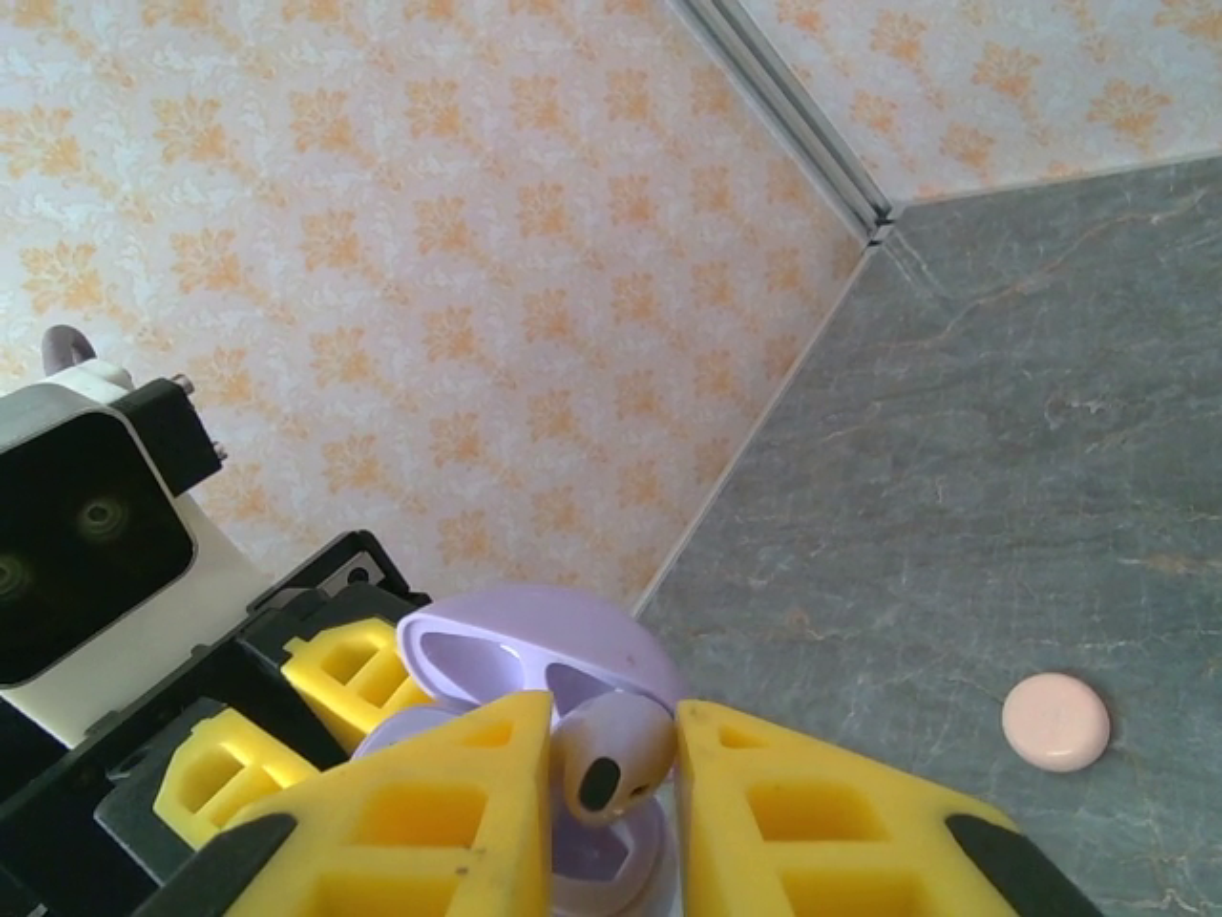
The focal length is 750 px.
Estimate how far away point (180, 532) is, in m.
0.150
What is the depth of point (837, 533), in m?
0.583
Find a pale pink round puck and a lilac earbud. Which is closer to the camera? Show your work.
Pale pink round puck: at (1056, 723), depth: about 37.3 cm
Lilac earbud: at (615, 761), depth: about 8.5 cm
Depths: 8.5 < 37.3
Closer to the camera: lilac earbud
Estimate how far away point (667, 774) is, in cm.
9.1
